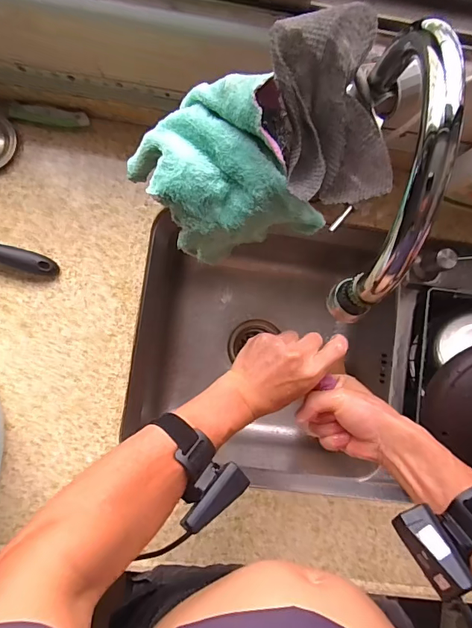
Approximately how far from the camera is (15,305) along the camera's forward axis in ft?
1.842

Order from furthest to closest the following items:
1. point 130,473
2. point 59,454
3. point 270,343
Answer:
point 59,454
point 270,343
point 130,473

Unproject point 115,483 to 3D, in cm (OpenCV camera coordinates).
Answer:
(-9.0, 12.8, 32.4)

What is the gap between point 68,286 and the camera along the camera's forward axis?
564 millimetres

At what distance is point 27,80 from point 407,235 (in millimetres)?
515

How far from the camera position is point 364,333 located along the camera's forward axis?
0.726 m

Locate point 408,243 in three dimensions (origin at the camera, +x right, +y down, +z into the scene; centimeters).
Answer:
(10.4, -4.2, 25.7)

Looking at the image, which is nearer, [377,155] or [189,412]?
[377,155]

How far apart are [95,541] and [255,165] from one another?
30.2 centimetres

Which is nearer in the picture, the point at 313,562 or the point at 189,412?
the point at 189,412

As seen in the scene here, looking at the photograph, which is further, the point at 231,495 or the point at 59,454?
the point at 59,454

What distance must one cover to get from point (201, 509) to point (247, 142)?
0.321 meters

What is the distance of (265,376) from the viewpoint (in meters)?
0.439

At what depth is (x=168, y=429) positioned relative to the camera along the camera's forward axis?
0.387 m

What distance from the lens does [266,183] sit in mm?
350

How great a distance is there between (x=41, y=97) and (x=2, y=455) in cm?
45.2

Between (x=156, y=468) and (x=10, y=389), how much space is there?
0.998 feet

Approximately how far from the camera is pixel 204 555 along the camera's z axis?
549mm

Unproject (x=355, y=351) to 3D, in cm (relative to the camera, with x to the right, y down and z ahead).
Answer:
(20.7, 6.5, 74.1)

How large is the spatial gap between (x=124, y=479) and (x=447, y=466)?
29.6cm

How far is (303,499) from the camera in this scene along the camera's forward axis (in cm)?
56.6

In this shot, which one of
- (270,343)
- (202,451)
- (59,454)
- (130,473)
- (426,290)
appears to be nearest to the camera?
(130,473)

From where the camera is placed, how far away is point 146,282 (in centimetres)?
59.1
